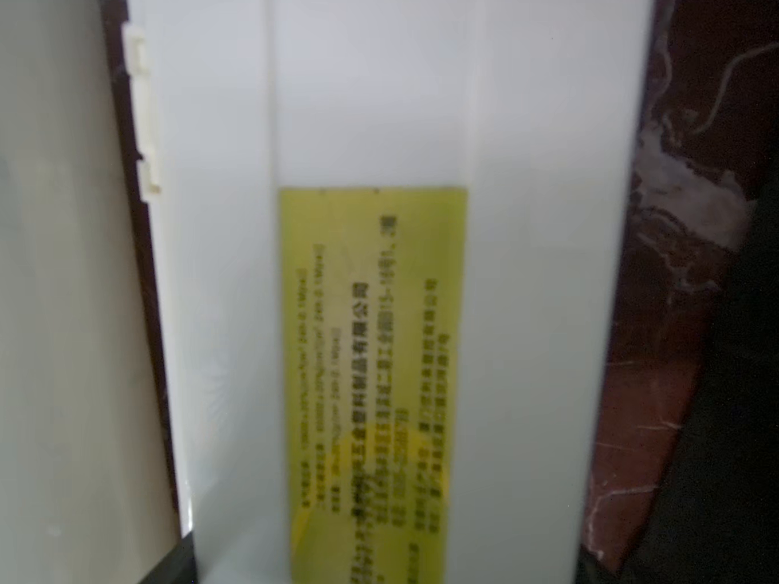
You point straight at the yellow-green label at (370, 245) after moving 0.1 centimetres left and 7.1 centimetres up.
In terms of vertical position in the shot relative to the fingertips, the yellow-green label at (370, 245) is further up.
